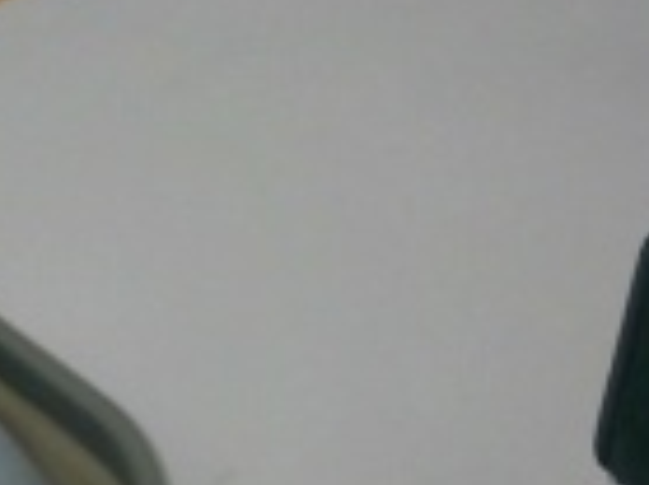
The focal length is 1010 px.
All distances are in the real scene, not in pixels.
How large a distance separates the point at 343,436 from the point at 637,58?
0.22 meters

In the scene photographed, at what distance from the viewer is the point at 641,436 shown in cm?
9.2

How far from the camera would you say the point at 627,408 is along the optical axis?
0.306ft

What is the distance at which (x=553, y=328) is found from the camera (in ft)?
1.01

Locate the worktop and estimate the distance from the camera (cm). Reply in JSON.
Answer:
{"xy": [380, 170], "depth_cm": 37.2}

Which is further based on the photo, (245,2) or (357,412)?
(245,2)

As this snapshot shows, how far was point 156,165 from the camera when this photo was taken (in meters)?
0.38

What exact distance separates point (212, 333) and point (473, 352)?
2.88 inches

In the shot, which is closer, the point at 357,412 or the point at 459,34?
the point at 357,412

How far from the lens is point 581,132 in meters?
0.39

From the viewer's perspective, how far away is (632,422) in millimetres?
93

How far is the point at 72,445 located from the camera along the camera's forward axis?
0.16 m

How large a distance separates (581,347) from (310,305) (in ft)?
0.24

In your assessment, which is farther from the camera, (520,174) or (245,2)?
(245,2)

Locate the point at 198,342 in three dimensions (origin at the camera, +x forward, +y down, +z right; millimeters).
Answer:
(300, 30, -37)

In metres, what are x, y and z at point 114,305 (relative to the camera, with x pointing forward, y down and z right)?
(0.313, 0.020, -0.065)

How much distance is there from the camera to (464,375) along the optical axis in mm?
293

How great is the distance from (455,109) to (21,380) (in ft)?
0.86
